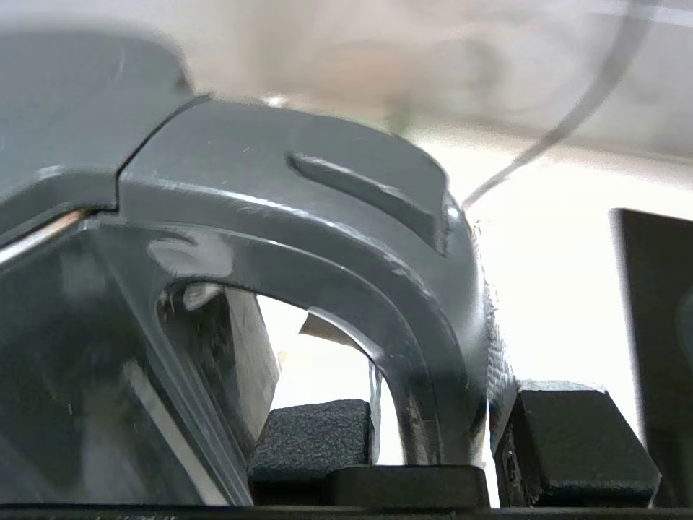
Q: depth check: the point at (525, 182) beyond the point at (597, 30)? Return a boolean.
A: True
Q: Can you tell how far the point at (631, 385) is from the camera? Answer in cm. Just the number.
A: 42.8
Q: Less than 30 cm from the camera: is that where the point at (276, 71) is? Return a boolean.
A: False
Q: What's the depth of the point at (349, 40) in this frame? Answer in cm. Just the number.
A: 59.9
